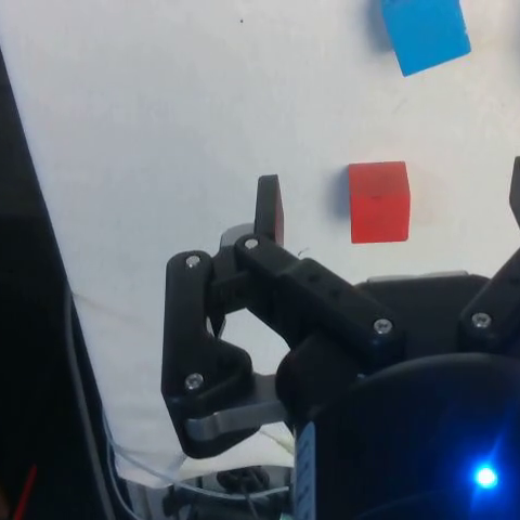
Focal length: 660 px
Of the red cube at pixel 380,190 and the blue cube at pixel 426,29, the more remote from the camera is the red cube.
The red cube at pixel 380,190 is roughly 5 cm across.
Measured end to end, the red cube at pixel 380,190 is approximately 7 cm.
